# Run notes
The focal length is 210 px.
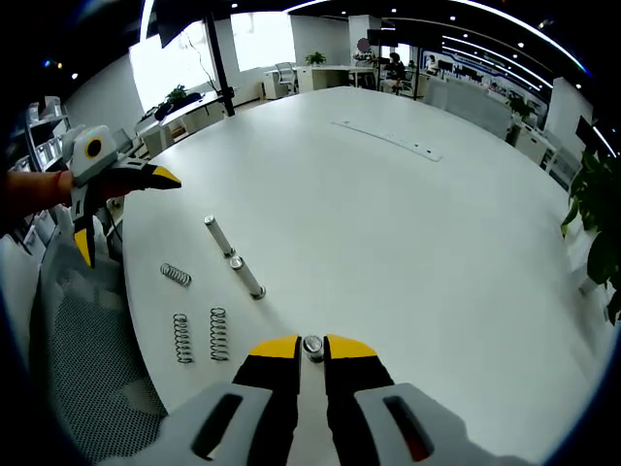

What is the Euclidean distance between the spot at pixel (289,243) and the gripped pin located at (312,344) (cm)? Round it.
Around 14 cm.
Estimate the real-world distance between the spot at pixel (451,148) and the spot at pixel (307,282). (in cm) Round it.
Roughly 49 cm in a straight line.
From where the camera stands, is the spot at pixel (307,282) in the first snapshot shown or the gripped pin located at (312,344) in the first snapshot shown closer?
The gripped pin located at (312,344) in the first snapshot shown is closest.
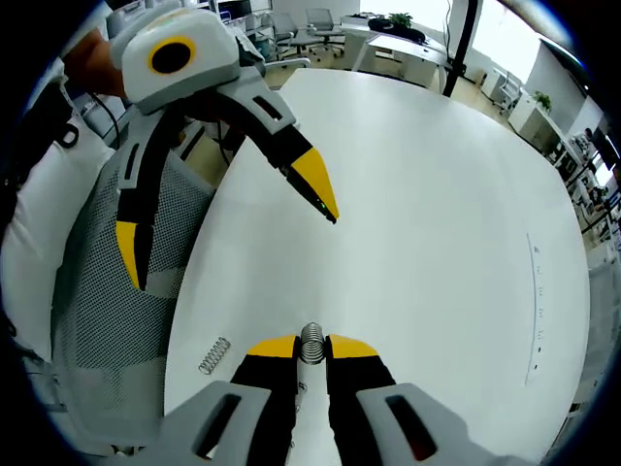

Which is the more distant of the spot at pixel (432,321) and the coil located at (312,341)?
The spot at pixel (432,321) sits farther back.
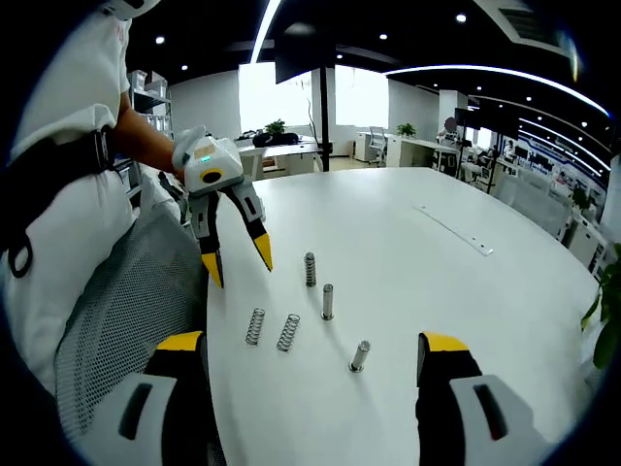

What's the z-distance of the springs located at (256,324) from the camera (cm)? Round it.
Its depth is about 26 cm.
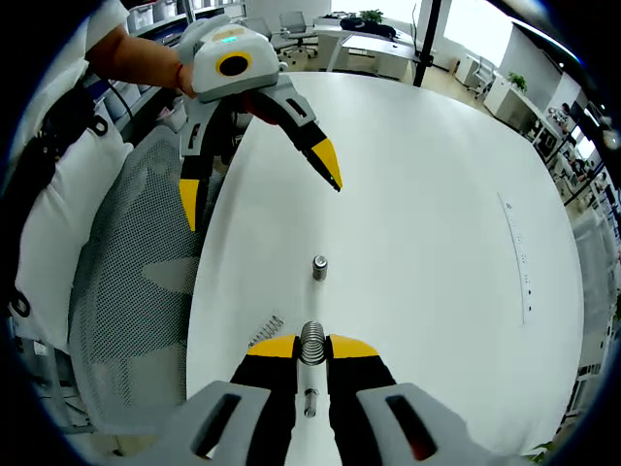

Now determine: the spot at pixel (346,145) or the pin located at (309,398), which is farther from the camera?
The spot at pixel (346,145).
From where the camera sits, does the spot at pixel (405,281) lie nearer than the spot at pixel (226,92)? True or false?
False
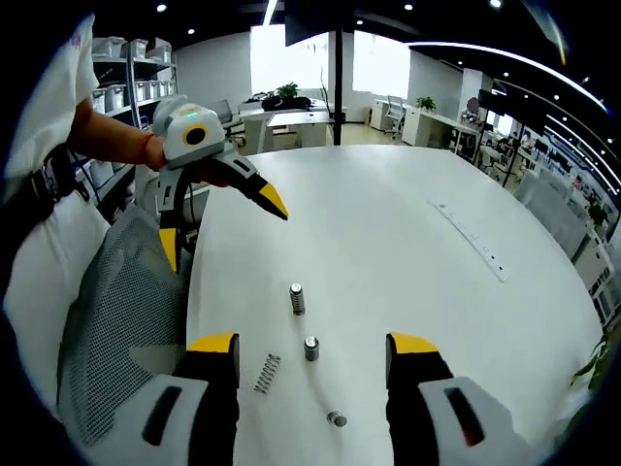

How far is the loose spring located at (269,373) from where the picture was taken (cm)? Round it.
That's 20 cm.
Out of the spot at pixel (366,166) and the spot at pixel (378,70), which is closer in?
The closer one is the spot at pixel (366,166).
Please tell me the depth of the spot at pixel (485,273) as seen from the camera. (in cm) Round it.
That's 30 cm.
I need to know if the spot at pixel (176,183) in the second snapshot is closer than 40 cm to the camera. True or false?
True
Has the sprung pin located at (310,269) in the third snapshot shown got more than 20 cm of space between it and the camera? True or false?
True
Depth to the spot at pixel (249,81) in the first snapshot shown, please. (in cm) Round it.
It's about 350 cm away.
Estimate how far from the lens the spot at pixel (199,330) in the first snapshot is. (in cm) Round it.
I'd estimate 17 cm.
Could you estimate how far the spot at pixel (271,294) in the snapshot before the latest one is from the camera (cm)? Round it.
I'd estimate 25 cm.
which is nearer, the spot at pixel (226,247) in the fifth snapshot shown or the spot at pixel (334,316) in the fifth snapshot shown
The closer one is the spot at pixel (334,316) in the fifth snapshot shown.
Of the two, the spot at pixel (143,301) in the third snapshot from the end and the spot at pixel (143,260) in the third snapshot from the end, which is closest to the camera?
Looks like the spot at pixel (143,301) in the third snapshot from the end.
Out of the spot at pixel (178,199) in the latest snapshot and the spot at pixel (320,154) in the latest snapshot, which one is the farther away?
The spot at pixel (320,154) in the latest snapshot lies farther out.
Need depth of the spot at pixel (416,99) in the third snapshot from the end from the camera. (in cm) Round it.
The camera is 438 cm from the spot at pixel (416,99) in the third snapshot from the end.
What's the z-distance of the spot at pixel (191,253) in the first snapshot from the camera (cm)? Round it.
It's roughly 24 cm from the lens.
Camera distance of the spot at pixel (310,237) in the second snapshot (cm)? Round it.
It's 24 cm away.
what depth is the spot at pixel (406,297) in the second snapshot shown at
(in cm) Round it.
The spot at pixel (406,297) in the second snapshot shown sits about 21 cm away.
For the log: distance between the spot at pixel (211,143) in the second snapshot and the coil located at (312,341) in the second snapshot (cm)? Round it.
Estimated: 179 cm.
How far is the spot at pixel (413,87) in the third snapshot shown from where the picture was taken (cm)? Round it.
Its depth is about 416 cm.
